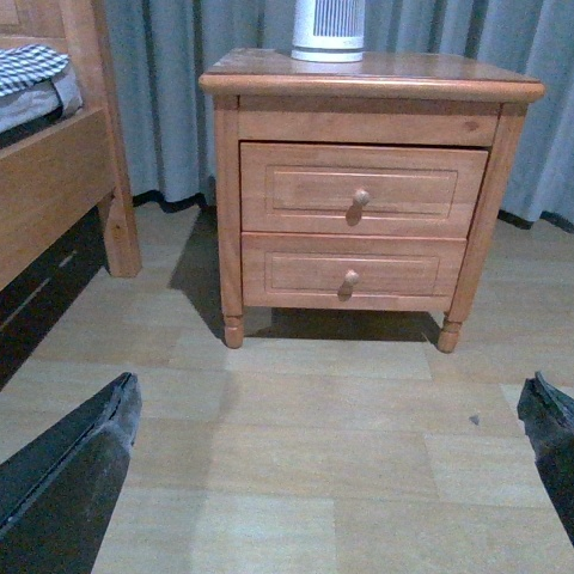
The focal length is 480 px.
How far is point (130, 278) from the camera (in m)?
1.093
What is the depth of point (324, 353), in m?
0.892
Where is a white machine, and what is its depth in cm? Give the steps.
Pixel: (329, 32)
Edges: (294, 31), (364, 31)
Size in the image = 364 - 294 = 70 px
Actual size ≈ 10.7 cm
Distance from the camera = focal length * actual size / size in the image = 480 * 10.7 / 70 = 73.4 cm
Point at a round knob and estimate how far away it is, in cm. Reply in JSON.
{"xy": [361, 197], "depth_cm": 71.7}
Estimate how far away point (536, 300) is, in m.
1.057
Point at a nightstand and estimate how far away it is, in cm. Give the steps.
Pixel: (364, 170)
Edges: (216, 197), (500, 204)
Size in the image = sqrt((500 - 216)^2 + (204 - 197)^2) = 284 px
Actual size ≈ 42.5 cm
Distance from the camera = focal length * actual size / size in the image = 480 * 42.5 / 284 = 71.8 cm
